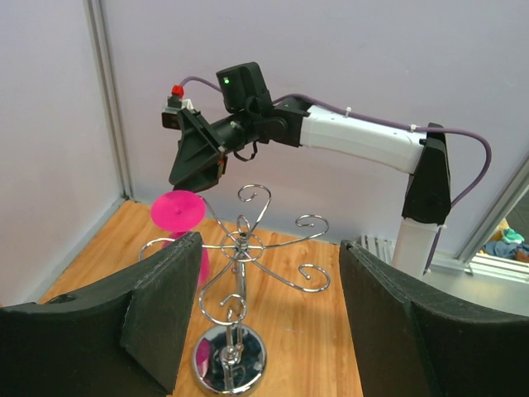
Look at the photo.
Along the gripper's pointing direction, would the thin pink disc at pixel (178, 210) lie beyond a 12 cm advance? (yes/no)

yes

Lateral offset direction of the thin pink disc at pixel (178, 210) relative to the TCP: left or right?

left

